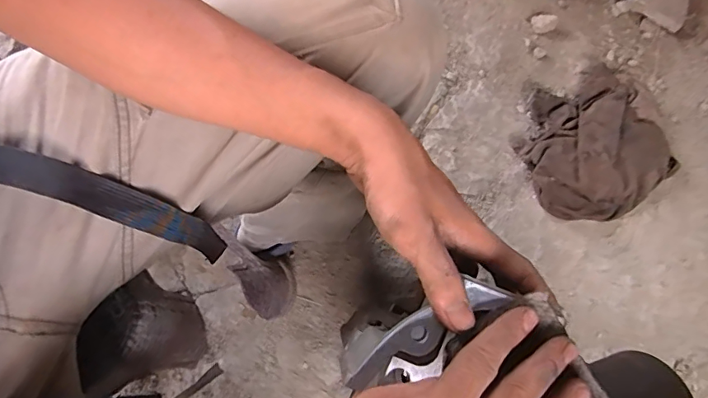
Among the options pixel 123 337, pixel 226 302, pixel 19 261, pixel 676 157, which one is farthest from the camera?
pixel 676 157

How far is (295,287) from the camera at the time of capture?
2.380ft

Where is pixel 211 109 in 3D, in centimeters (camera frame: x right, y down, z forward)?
(-8.4, -5.3, 28.3)

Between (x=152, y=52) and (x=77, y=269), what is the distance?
0.504 ft

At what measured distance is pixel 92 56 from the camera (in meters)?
0.27

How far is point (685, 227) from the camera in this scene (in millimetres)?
766

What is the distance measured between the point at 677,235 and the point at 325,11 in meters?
0.71

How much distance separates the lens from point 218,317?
2.328 feet

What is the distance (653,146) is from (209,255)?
73.6 centimetres

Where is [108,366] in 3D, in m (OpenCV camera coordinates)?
(-0.209, 0.143, 0.406)

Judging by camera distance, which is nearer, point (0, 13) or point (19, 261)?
point (0, 13)

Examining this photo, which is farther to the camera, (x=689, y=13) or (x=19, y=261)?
(x=689, y=13)

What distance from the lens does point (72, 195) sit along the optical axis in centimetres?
29.6

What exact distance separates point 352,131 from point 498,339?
5.34 inches

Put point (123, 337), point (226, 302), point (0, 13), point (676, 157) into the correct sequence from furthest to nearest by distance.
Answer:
point (676, 157)
point (226, 302)
point (123, 337)
point (0, 13)

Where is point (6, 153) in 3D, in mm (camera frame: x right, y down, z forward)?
(-215, -28, 296)

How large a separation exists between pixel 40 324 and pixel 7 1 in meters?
0.19

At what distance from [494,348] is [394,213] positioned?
84mm

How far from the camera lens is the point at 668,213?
778 mm

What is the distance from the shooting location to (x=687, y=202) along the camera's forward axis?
781 mm

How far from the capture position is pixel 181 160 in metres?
0.33

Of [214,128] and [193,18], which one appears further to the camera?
[214,128]

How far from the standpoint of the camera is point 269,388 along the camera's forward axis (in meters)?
0.69
